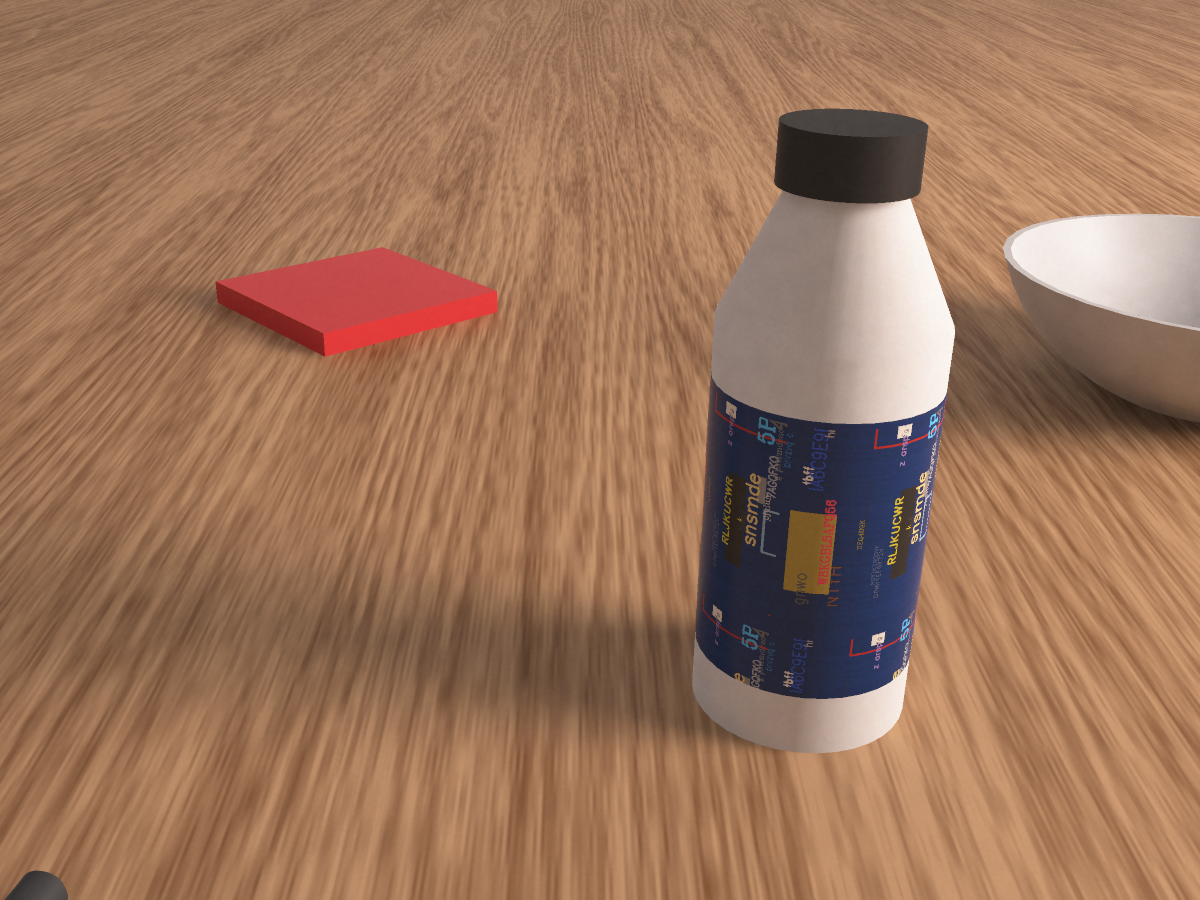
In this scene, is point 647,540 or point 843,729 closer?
point 843,729

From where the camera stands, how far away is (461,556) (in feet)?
1.259

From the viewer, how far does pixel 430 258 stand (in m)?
0.656

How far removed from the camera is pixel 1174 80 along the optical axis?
4.046 ft

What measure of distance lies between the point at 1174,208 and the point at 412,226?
44.6 centimetres

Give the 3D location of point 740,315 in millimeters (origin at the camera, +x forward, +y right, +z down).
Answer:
(276, 29, -28)

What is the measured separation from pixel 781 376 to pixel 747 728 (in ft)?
0.287

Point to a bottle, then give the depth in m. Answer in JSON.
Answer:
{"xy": [822, 443], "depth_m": 0.272}

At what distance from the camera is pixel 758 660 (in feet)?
0.977

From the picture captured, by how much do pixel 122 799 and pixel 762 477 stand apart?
0.502ft

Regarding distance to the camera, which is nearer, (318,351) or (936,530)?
(936,530)

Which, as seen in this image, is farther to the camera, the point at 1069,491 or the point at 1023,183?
the point at 1023,183

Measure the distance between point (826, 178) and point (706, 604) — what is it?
0.103m

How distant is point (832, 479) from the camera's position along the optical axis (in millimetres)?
275

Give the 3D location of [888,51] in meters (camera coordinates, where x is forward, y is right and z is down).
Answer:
(1.369, 0.297, -0.411)

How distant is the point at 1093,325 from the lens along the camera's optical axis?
18.10 inches

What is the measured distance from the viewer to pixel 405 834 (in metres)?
0.276

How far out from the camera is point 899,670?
30.6 cm
